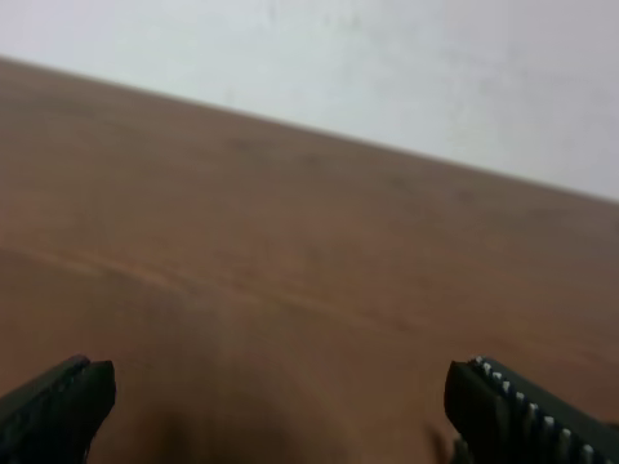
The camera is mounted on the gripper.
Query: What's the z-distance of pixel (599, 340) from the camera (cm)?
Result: Approx. 38.5 cm
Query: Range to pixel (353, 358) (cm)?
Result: Approx. 29.6 cm
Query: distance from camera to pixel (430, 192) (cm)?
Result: Approx. 53.3 cm
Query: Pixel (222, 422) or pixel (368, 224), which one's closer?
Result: Pixel (222, 422)
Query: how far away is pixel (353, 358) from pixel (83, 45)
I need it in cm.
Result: Approx. 52.0 cm
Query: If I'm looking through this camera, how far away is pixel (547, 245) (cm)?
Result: Approx. 50.5 cm
